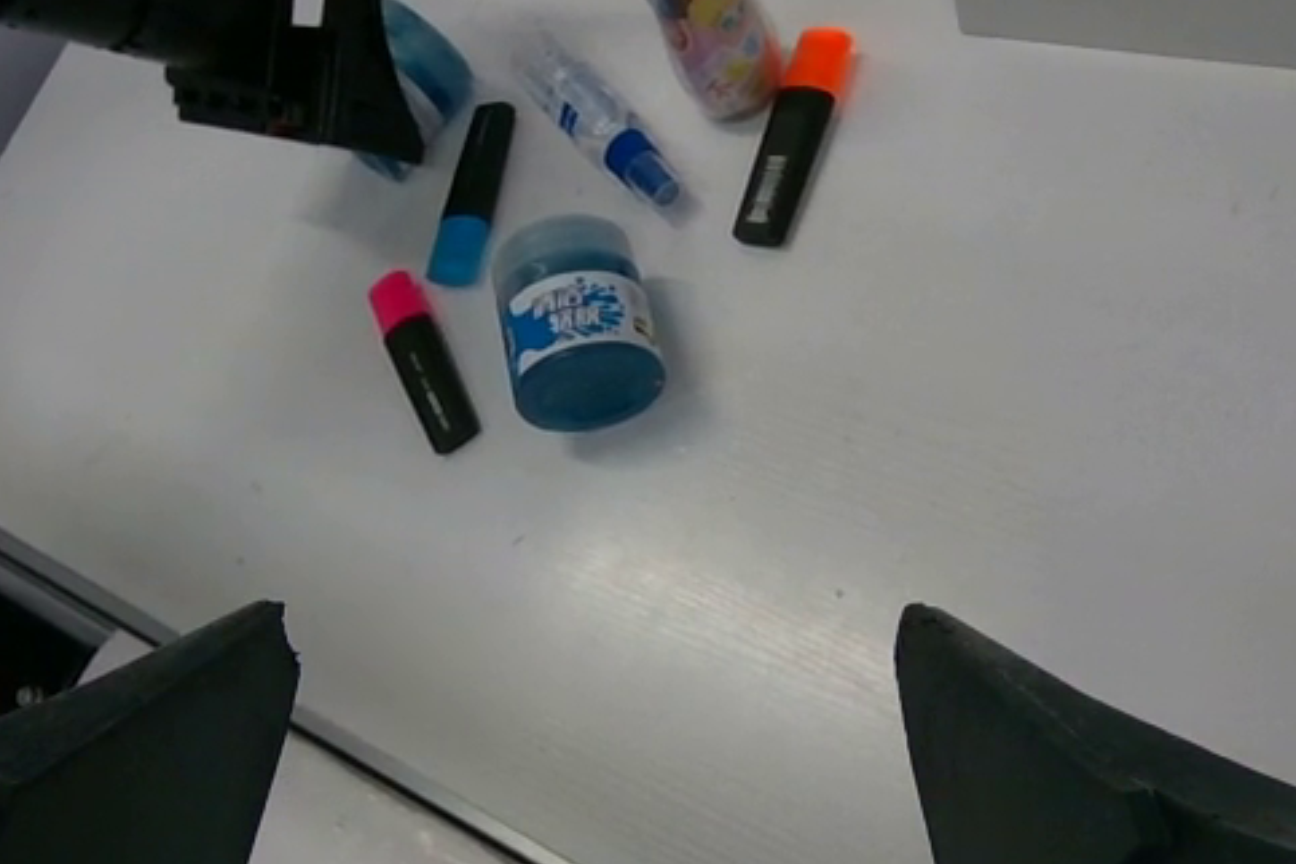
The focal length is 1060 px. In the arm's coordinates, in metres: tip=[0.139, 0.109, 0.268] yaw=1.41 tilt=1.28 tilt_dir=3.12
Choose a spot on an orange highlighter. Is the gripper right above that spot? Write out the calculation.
Orange highlighter: pixel (814, 81)
Spot straight below the gripper: (923, 795)
Error right in the image ≈ -0.015 m
Error up in the image ≈ 0.305 m
Image right, in the arm's axes = (cos(yaw), sin(yaw)) = (cos(1.41), sin(1.41)) = (0.160, 0.987)
Image up, in the arm's axes = (-sin(yaw), cos(yaw)) = (-0.987, 0.160)
Move = error right × image right + error up × image up = -0.015 × (0.160, 0.987) + 0.305 × (-0.987, 0.160) = (-0.303, 0.034) m
Target = tip + move = (0.139, 0.109) + (-0.303, 0.034) = (-0.164, 0.143) m
Distance to move = √((-0.303)² + 0.034²) = 0.305 m
Lined up (within 0.02 m)? 0.305 ≥ 0.02, so no
